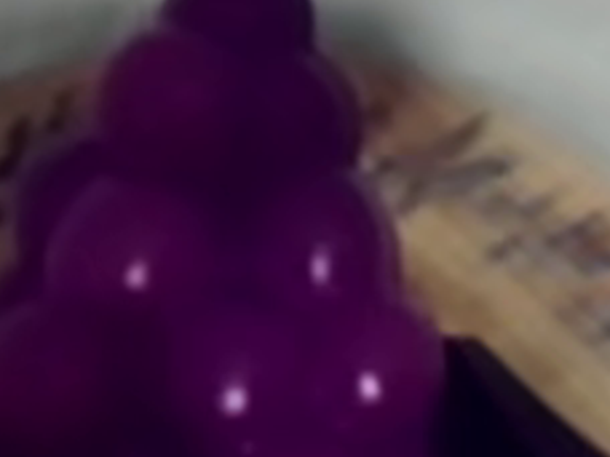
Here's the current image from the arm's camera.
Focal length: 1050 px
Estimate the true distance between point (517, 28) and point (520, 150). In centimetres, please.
approx. 3.1 centimetres
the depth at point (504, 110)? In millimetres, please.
approx. 238 millimetres
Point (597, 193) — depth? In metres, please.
approx. 0.240 metres
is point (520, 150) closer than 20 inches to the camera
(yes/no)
yes
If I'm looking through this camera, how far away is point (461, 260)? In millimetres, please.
approx. 240 millimetres
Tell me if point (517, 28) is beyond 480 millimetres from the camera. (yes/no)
no
